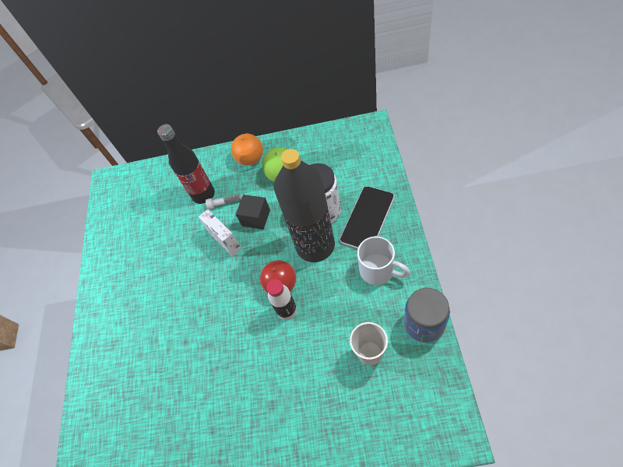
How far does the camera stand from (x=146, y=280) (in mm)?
1052

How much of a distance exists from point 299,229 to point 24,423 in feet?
5.541

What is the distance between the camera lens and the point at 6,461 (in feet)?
5.962

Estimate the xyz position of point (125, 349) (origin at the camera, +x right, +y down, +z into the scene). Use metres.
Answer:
(-0.388, 0.242, 0.977)

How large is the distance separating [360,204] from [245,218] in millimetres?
260

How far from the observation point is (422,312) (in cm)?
83.0

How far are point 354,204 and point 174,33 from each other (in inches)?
23.75

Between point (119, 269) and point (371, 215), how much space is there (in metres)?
0.590

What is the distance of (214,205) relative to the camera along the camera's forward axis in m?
1.111

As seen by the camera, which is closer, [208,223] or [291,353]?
[291,353]

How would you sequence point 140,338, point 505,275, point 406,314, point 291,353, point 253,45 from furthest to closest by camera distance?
point 505,275, point 253,45, point 140,338, point 291,353, point 406,314

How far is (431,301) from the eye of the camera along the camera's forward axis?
2.746ft

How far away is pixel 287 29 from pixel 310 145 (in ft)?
0.965

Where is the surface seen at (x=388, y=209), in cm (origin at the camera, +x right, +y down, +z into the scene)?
(17.3, -5.3, 104.6)

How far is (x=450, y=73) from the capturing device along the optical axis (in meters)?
2.493

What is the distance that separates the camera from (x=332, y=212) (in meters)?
1.018

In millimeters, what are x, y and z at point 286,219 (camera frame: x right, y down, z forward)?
(-46, -27, 884)

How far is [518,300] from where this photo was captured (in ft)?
6.059

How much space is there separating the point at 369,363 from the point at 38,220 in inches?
85.16

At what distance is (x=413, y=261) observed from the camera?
98.4 centimetres

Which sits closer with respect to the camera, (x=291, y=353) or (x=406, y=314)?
(x=406, y=314)

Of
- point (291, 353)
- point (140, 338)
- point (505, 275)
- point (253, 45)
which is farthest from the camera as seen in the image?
point (505, 275)

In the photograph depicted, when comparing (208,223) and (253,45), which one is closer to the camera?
(208,223)
